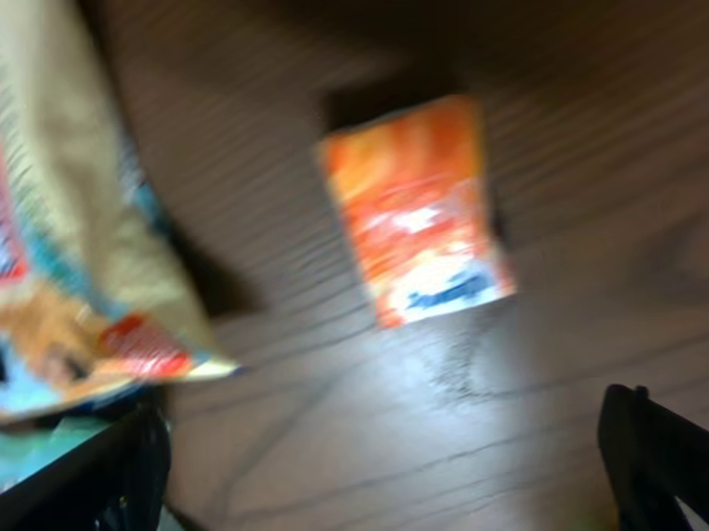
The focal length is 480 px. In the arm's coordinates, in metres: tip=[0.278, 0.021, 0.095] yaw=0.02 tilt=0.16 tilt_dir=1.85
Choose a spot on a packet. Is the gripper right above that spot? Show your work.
Packet: at (402, 162)
Spot straight below the gripper: (381, 299)
Error right in the image ≈ 0.007 m
Error up in the image ≈ 0.049 m
Image right, in the arm's axes = (cos(yaw), sin(yaw)) = (cos(0.02), sin(0.02)) = (1.000, 0.020)
Image up, in the arm's axes = (-sin(yaw), cos(yaw)) = (-0.020, 1.000)
Move = error right · image right + error up · image up = 0.007 · (1.000, 0.020) + 0.049 · (-0.020, 1.000) = (0.006, 0.049) m
New position = tip + move = (0.278, 0.021) + (0.006, 0.049) = (0.284, 0.070) m
Length of the move = √(0.006² + 0.049²) = 0.049 m
Lined up (within 0.02 m)? 0.049 ≥ 0.02, so no
